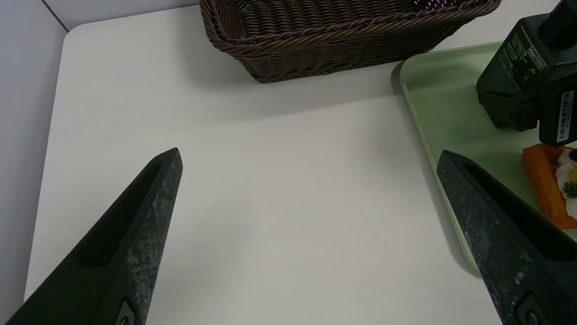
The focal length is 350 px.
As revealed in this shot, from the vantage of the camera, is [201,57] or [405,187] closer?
[405,187]

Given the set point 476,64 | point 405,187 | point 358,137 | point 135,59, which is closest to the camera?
point 405,187

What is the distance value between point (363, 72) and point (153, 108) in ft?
0.86

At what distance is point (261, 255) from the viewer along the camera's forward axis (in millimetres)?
335

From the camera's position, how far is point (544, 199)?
12.72 inches

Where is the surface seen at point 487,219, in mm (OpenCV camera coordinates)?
(55, 16, 95)

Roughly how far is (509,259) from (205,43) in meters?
0.45

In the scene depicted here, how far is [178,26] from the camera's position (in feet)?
1.58

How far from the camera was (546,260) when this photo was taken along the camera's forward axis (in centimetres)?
7.6

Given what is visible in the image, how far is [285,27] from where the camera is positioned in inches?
17.87

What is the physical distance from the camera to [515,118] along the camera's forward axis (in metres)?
0.29

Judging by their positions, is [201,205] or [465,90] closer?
[201,205]

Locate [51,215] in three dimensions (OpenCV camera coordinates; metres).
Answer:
(-0.257, 0.057, 0.366)

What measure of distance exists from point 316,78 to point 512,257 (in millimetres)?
367

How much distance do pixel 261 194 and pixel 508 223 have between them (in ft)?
0.95

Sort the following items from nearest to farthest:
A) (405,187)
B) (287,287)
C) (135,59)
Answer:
1. (287,287)
2. (405,187)
3. (135,59)

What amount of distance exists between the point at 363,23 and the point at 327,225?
19.7 centimetres

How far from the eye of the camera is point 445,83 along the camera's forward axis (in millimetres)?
411

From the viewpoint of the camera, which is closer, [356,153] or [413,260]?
[413,260]

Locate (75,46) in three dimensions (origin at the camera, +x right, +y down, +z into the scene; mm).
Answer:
(-297, -161, 476)

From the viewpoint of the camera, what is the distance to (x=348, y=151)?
0.38 meters

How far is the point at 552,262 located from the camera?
76 mm

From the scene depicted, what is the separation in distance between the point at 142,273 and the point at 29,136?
1.397ft
